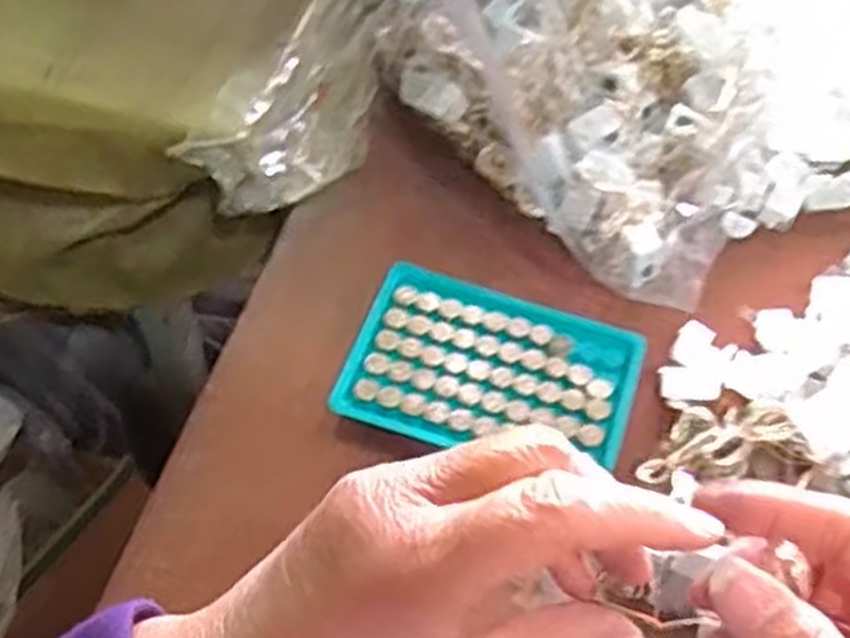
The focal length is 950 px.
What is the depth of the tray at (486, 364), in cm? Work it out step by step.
Opposite edges: (355, 336), (629, 421)
Real span ≈ 13.7 cm
Span in the image = √((629 - 355)² + (421 - 336)²) = 287 px
Distance from the camera = focal length · real span / span in the image = 950 · 13.7 / 287 = 45.3 cm
